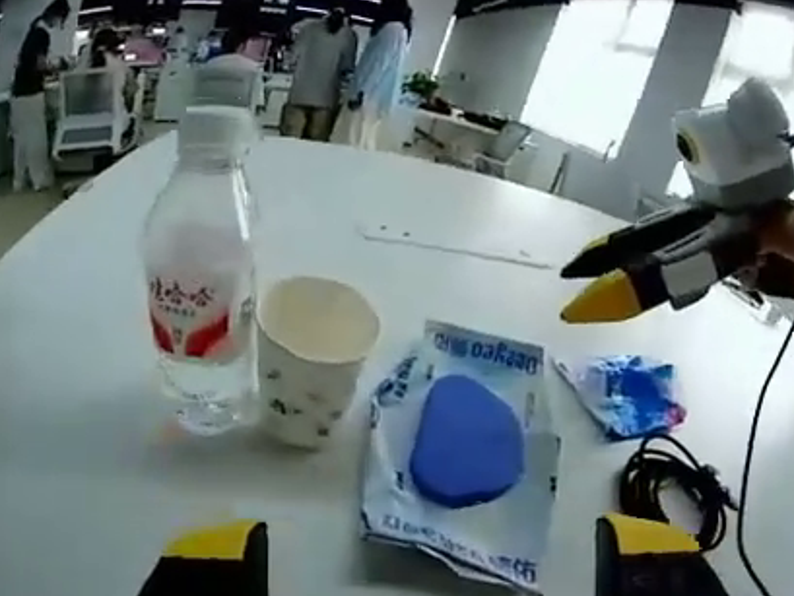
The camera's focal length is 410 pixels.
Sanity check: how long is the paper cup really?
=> Approx. 9.3cm.
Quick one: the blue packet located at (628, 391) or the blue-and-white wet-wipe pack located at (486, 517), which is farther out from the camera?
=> The blue packet.
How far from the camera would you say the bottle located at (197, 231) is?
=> Approx. 14.1cm.
